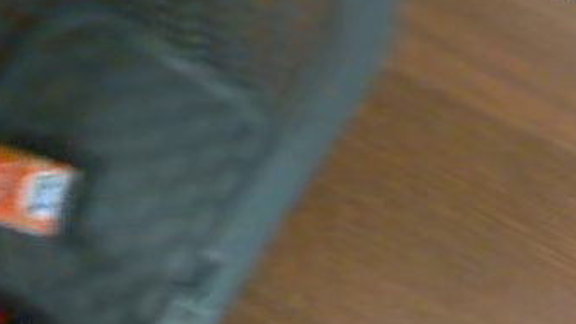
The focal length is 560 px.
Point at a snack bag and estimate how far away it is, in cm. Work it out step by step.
Location: (9, 188)
Edge pixels: (2, 223), (22, 153)
Size in the image = √((22 - 2)² + (223 - 153)²) = 73 px
Physical size ≈ 5.4 cm
Distance = focal length × physical size / size in the image = 560 × 5.4 / 73 = 41.4 cm
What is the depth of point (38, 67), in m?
0.46
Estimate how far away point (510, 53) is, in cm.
52.6
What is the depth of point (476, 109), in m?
0.51
